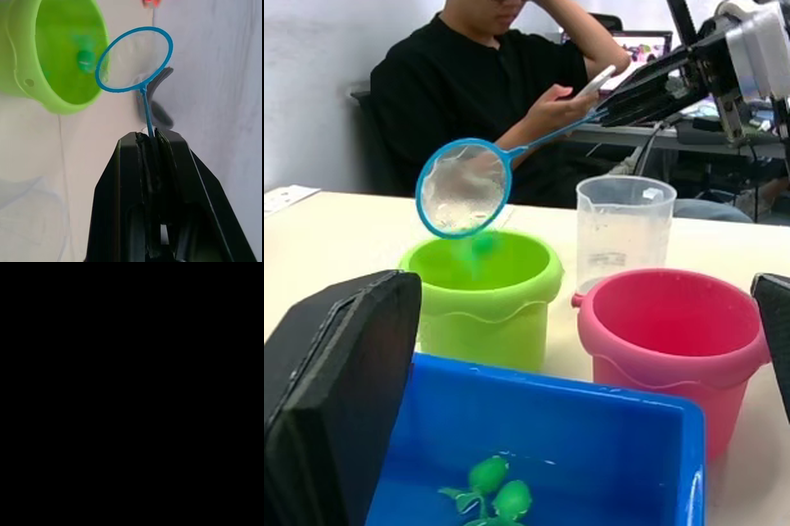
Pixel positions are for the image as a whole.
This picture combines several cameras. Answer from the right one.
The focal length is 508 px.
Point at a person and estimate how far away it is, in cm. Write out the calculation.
Location: (500, 75)
Edges: (372, 93), (578, 7)
Size in the image = sqrt((578 - 372)**2 + (93 - 7)**2) = 223 px
Physical size ~ 45.2 cm
Distance = focal length * physical size / size in the image = 508 * 45.2 / 223 = 103.0 cm
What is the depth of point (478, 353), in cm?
32.4
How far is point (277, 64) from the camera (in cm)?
75.0
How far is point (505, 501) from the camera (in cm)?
24.3
